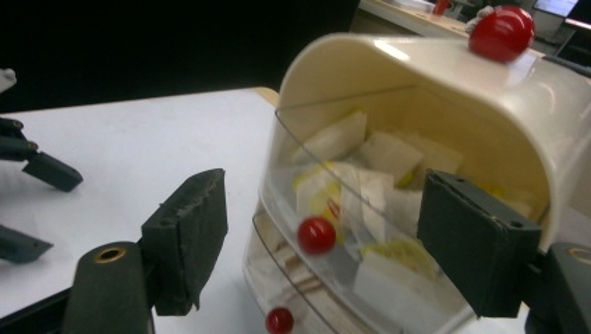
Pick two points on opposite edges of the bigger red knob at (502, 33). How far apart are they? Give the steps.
Physical span ≈ 2.4 cm
Endpoints: (478, 19), (526, 48)
Span in the image = √((526 - 478)² + (48 - 19)²) = 56 px
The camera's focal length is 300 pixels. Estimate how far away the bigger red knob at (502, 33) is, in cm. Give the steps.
Depth = focal length × physical span / span in the image = 300 × 2.4 / 56 = 12.9 cm
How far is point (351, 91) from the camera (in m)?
0.177
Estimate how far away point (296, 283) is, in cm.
18.2
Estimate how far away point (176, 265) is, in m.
0.066
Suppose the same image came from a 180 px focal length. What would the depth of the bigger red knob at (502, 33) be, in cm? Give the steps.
Depth = focal length × physical span / span in the image = 180 × 2.4 / 56 = 7.7 cm
